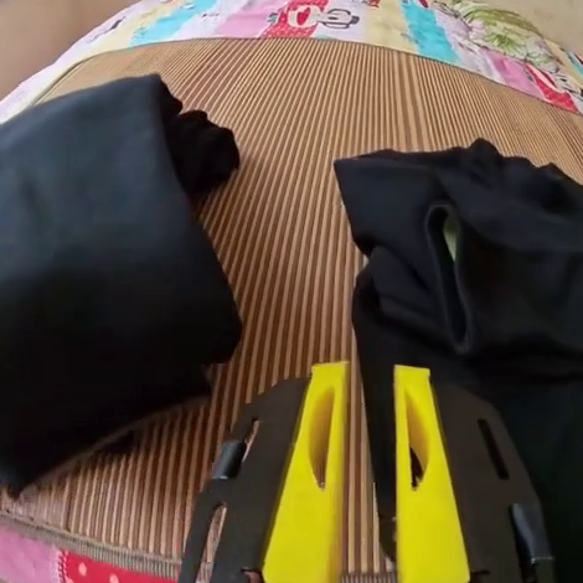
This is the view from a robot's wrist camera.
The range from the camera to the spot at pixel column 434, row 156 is 16.3 in.
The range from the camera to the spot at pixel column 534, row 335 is 9.2 in.
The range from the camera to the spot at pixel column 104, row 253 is 6.4 in.
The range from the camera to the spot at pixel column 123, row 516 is 8.2 in.
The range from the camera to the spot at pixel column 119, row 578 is 7.3 in.
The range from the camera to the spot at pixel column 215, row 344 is 7.1 in.
